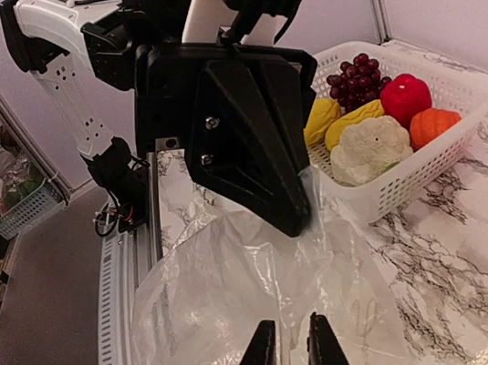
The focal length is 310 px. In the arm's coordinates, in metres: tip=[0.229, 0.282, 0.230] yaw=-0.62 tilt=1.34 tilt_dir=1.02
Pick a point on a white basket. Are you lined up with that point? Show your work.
White basket: pixel (457, 93)
Spot straight below the gripper: below the picture
Offset right in the picture: about 0.217 m
Offset up in the picture: about 0.332 m
Picture right, in the arm's axes = (cos(yaw), sin(yaw)) = (cos(-0.62), sin(-0.62)) = (0.814, -0.581)
Picture up, in the arm's axes = (-sin(yaw), cos(yaw)) = (0.581, 0.814)
Move = offset right * picture right + offset up * picture up = 0.217 * (0.814, -0.581) + 0.332 * (0.581, 0.814) = (0.370, 0.144) m
New position = tip + move = (0.229, 0.282) + (0.370, 0.144) = (0.599, 0.426) m
Length of the move = sqrt(0.370^2 + 0.144^2) = 0.397 m
Lined up (within 0.02 m)? 0.397 >= 0.02, so no
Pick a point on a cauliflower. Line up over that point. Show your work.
Cauliflower: pixel (374, 144)
Spot straight below the gripper: below the picture
Offset right in the picture: about 0.074 m
Offset up in the picture: about 0.277 m
Picture right, in the arm's axes = (cos(yaw), sin(yaw)) = (cos(-0.62), sin(-0.62)) = (0.814, -0.581)
Picture up, in the arm's axes = (-sin(yaw), cos(yaw)) = (0.581, 0.814)
Move = offset right * picture right + offset up * picture up = 0.074 * (0.814, -0.581) + 0.277 * (0.581, 0.814) = (0.221, 0.182) m
New position = tip + move = (0.229, 0.282) + (0.221, 0.182) = (0.450, 0.464) m
Length of the move = sqrt(0.221^2 + 0.182^2) = 0.286 m
Lined up already (within 0.02 m)? 0.286 >= 0.02, so no
